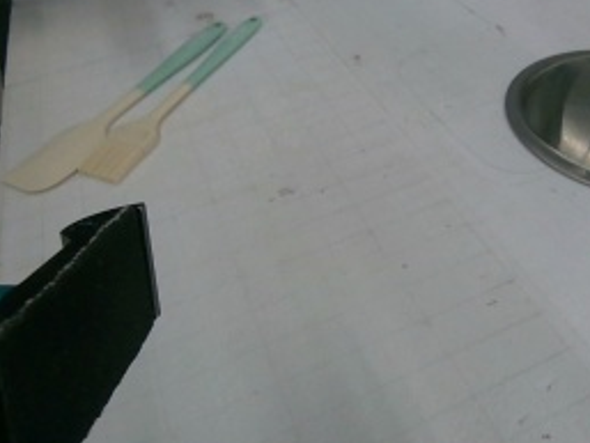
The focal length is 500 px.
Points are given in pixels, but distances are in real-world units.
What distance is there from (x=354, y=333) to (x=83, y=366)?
6.46 inches

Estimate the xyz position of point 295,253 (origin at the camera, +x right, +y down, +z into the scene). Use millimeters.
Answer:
(1, 16, 259)

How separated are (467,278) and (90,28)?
15.74 inches

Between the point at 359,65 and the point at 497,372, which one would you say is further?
the point at 359,65

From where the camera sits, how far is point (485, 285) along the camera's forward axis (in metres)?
0.231

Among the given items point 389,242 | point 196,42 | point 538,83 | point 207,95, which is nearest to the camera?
point 389,242

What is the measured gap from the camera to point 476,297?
0.228 metres

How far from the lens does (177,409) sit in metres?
0.215

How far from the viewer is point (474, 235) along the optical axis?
25.1cm

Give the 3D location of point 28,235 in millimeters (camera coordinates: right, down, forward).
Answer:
(-149, 7, 294)

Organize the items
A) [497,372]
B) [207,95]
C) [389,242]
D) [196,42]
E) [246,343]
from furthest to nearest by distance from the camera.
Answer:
[196,42]
[207,95]
[389,242]
[246,343]
[497,372]

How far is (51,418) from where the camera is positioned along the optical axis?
2.63 inches

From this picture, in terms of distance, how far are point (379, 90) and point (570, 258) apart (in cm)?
17.2

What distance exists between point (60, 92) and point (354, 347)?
0.306m

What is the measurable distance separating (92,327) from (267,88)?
30.6 centimetres

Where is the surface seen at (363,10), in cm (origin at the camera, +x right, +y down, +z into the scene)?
(6.0, -18.3, 42.2)

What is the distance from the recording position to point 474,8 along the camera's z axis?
0.403 m

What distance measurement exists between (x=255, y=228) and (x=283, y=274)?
3.5 cm

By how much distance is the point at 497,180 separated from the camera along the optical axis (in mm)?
273

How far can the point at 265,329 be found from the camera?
0.233 metres

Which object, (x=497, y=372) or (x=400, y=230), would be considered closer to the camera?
(x=497, y=372)

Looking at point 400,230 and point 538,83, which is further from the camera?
point 538,83

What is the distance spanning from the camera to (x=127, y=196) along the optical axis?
0.304m
